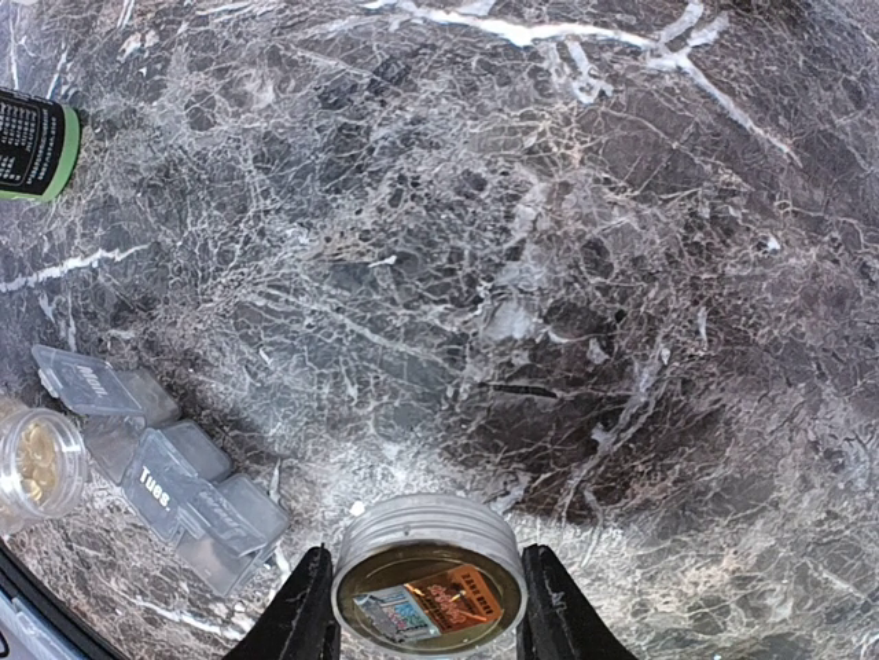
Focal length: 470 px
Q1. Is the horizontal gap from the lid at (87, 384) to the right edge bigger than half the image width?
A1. Yes.

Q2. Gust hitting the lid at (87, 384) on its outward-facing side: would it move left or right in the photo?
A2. Right.

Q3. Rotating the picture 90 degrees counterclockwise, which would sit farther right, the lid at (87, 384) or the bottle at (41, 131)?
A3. The lid.

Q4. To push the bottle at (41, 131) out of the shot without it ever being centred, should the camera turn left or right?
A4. Right.

